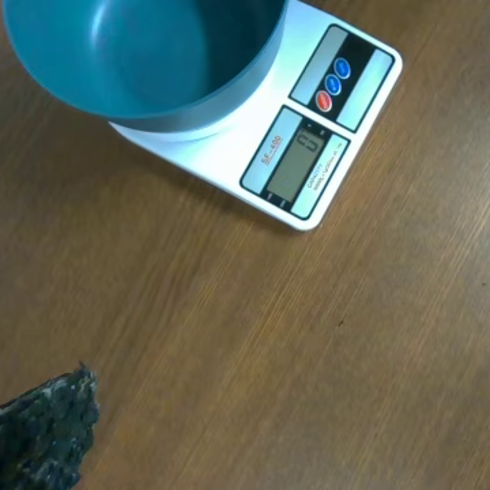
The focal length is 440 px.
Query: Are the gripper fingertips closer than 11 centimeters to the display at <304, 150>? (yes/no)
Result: no
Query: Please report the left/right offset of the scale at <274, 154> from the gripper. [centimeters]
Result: 2.3 centimeters to the left
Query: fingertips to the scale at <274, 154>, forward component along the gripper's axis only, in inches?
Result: 9.5 inches
